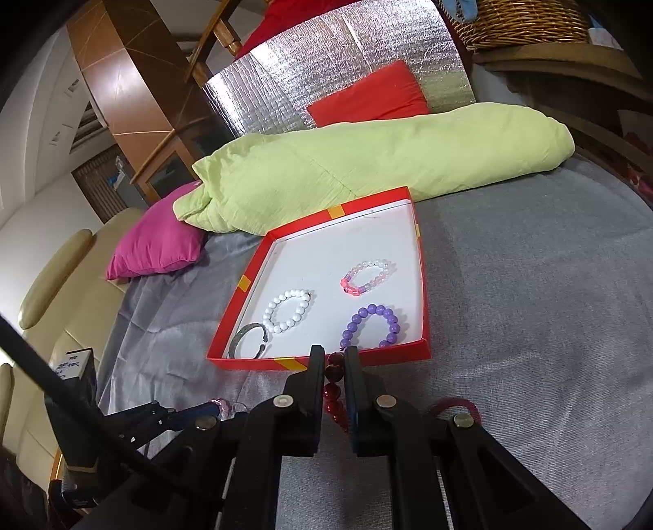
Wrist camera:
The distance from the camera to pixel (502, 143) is 264 mm.
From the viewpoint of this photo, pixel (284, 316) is 310 mm away.
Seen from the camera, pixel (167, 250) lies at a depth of 574 mm.
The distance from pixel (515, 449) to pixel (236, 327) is 354 mm.
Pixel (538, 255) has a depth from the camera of 200 mm.
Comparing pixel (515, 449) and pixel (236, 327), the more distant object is pixel (236, 327).
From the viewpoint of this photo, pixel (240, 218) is 473 mm away.
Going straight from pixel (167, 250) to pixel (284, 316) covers 489 mm.
